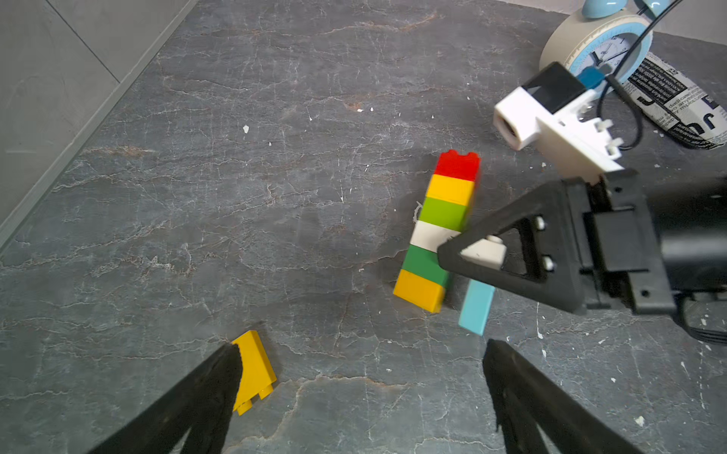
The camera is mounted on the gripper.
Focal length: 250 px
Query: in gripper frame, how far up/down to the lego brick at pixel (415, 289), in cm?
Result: Down 5 cm
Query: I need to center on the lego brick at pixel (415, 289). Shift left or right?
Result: Right
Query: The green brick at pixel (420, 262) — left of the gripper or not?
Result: No
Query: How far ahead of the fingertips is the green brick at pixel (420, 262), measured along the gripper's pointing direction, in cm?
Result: About 10 cm
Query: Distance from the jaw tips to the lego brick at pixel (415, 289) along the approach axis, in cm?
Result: About 9 cm
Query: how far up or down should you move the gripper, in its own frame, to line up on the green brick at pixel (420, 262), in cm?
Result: Down 3 cm
